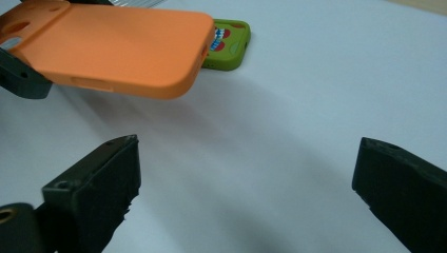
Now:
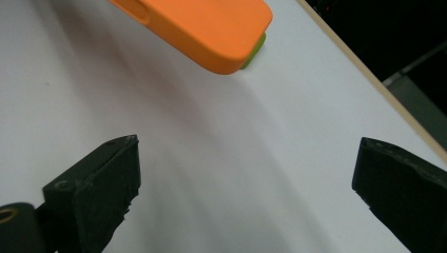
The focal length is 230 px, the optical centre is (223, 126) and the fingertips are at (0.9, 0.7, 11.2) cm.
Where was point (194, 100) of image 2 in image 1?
[200, 115]
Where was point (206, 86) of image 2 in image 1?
[207, 99]
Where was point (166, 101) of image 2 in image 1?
[178, 126]
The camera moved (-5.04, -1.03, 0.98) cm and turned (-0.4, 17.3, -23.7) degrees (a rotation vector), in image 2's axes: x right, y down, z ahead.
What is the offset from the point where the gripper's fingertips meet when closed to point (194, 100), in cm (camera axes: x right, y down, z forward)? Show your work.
Same point in image 1: (200, 115)
Lens distortion: small
With the camera's turn undone = (200, 115) rotated by (0.4, -17.3, 23.7) degrees = (135, 89)
Disparity in x = 135 - 194 = -59 px
Pixels from centre = 135 - 223 = -88 px
Depth = (focal length * move right - pixels from centre * move ahead) / disparity = (230 * (-5.04) - (-88) * 0.98) / (-59) = (-1159.2 - (-86.24)) / (-59) = -1072.96 / (-59) = 18.2 cm
Right of the camera = (x - centre x) * depth / focal length = (194 - 223) * 18.2 / 230 = -2.3 cm
Down from the camera = (y - centre y) * depth / focal length = (100 - 126) * 18.2 / 230 = -2.1 cm
From the fingertips = (right, down, depth) - fingertips = (-2.3, -2.1, 18.2) - (0.9, 0.7, 11.2) = (-3.2, -2.8, 7.0) cm
Between the fingers? no
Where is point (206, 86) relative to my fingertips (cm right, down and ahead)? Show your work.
Same point in image 1: (207, 99)
Lens distortion: small
With the camera's turn undone = (207, 99) rotated by (0.4, -17.3, 23.7) degrees = (149, 76)
Disparity in x = 149 - 206 = -57 px
Pixels from centre = 149 - 223 = -74 px
Depth = (focal length * move right - pixels from centre * move ahead) / disparity = (230 * (-5.04) - (-74) * 0.98) / (-57) = (-1159.2 - (-72.52)) / (-57) = -1086.68 / (-57) = 19.1 cm
Right of the camera = (x - centre x) * depth / focal length = (206 - 223) * 19.1 / 230 = -1.4 cm
Down from the camera = (y - centre y) * depth / focal length = (86 - 126) * 19.1 / 230 = -3.3 cm
From the fingertips = (right, down, depth) - fingertips = (-1.4, -3.3, 19.1) - (0.9, 0.7, 11.2) = (-2.3, -4.0, 7.9) cm
Between the fingers? no
